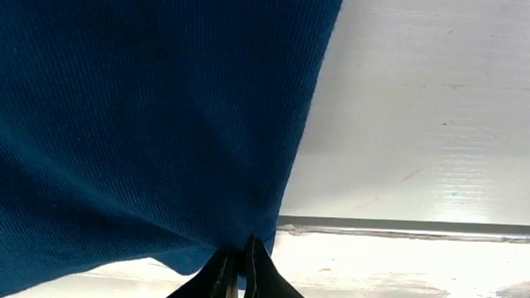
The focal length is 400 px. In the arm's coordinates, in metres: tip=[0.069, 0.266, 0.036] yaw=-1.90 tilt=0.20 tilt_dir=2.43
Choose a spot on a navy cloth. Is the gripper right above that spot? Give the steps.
Navy cloth: at (122, 95)
Going straight down, the gripper lands at: (246, 218)
Error right in the picture ≈ -0.025 m
Error up in the picture ≈ 0.072 m
Picture right, in the arm's axes = (cos(yaw), sin(yaw)) = (cos(-1.90), sin(-1.90)) = (-0.323, -0.946)
Picture up, in the arm's axes = (-sin(yaw), cos(yaw)) = (0.946, -0.323)
Move = error right * picture right + error up * picture up = -0.025 * (-0.323, -0.946) + 0.072 * (0.946, -0.323) = (0.076, 0.000) m
New position = tip + move = (0.069, 0.266) + (0.076, 0.000) = (0.145, 0.266) m
Length of the move = sqrt(0.076^2 + 0.000^2) = 0.076 m
Lined up (within 0.02 m)? 0.076 >= 0.02, so no
